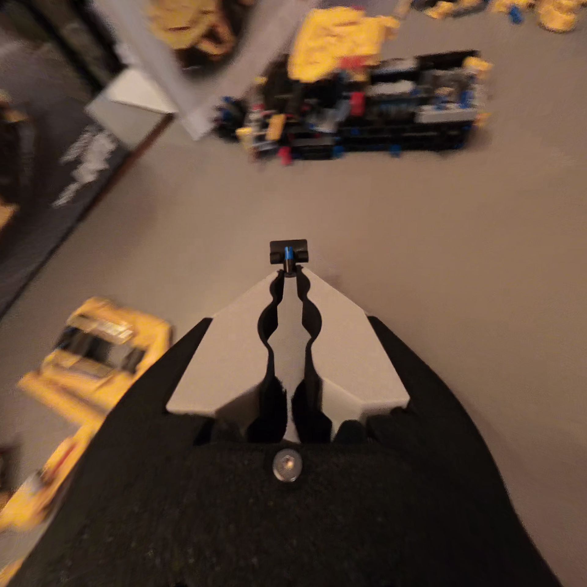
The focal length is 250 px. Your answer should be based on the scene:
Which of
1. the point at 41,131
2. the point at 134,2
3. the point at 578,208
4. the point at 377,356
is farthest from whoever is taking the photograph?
the point at 41,131

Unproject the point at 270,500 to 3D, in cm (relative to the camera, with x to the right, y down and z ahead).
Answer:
(-0.4, 3.8, 4.5)

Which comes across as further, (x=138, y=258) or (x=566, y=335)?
(x=138, y=258)

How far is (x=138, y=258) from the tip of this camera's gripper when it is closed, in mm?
173

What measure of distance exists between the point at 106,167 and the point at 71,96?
6.3 centimetres

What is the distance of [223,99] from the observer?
250 mm

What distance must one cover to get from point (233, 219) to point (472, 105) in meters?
0.199

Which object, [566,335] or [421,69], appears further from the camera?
[421,69]

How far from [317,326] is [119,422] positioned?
67mm

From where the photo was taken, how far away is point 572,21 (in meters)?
0.208

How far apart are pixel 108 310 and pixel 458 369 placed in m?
0.262

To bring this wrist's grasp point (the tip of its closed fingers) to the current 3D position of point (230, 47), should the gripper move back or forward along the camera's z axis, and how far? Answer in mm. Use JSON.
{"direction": "forward", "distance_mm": 107}

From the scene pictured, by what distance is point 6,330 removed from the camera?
9.55 inches

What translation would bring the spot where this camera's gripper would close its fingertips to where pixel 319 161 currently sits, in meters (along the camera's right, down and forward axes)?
(0.024, -0.108, 0.076)

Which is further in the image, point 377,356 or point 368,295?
point 368,295

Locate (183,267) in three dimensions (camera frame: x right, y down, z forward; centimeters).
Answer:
(-9.9, -2.3, 22.1)

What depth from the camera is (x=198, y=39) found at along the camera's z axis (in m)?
0.233

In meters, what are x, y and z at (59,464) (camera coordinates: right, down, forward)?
(-0.169, 0.123, 0.178)

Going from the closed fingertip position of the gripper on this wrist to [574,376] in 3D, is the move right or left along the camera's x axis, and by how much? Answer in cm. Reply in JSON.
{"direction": "right", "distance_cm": 15.3}

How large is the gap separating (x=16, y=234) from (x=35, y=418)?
0.171 metres

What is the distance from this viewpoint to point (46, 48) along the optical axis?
4.409 feet

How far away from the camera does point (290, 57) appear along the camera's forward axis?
22.0cm

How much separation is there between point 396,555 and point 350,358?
1.74 inches

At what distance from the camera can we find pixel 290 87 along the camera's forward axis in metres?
0.210

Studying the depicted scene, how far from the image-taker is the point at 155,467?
0.161 ft

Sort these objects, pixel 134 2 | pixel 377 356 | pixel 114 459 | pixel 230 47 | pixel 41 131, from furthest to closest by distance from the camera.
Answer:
pixel 230 47
pixel 41 131
pixel 134 2
pixel 377 356
pixel 114 459

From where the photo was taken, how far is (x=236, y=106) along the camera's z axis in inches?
9.85
